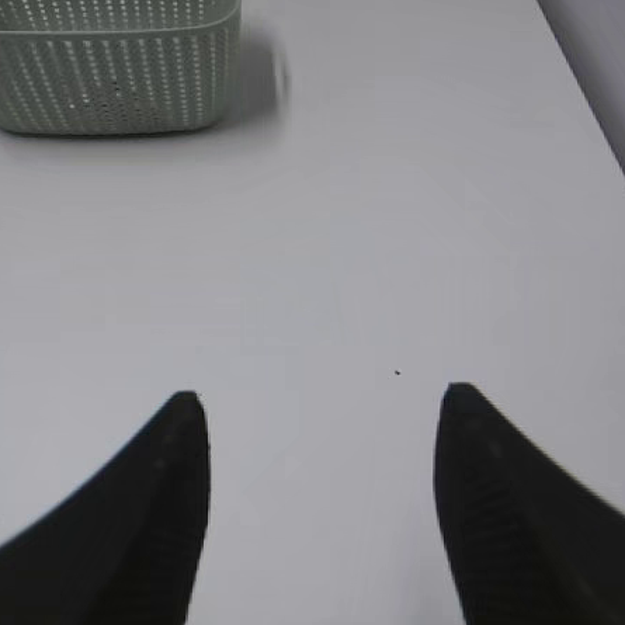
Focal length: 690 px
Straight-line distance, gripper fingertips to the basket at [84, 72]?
approx. 40.6 cm
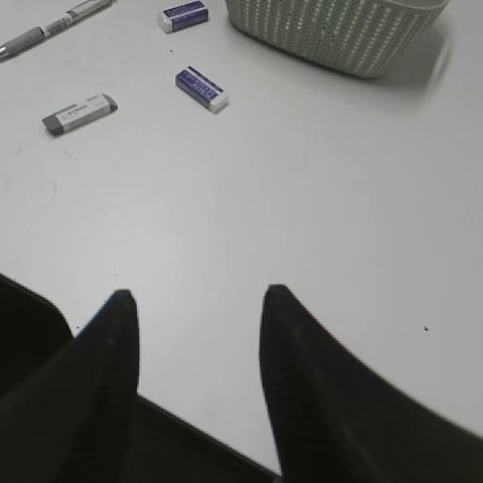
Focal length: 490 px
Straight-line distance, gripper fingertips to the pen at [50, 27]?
approx. 43.8 cm
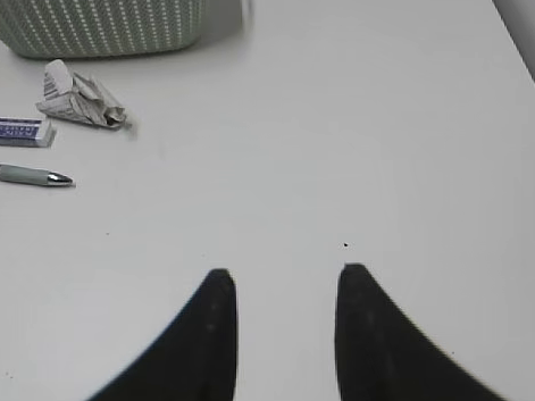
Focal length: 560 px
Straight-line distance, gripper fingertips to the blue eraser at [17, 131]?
approx. 38.4 cm
